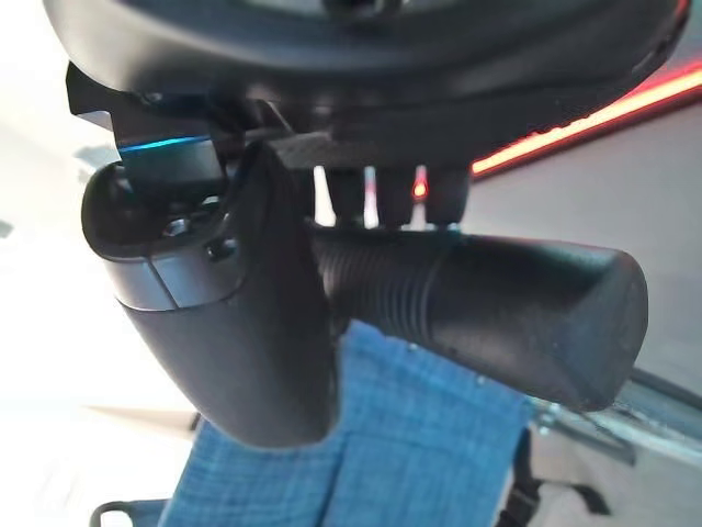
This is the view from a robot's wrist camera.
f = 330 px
Q1. Judging by depth only, is the spot at pixel 589,336 nearer to the viewer than the spot at pixel 347,246?
A1. yes

Q2. quick q: the spot at pixel 231,258 under 10 centimeters from the cam?
A2. yes

Q3. Need the farther of the spot at pixel 318,401 and the spot at pixel 124,201 from the camera.
A3. spot at pixel 318,401

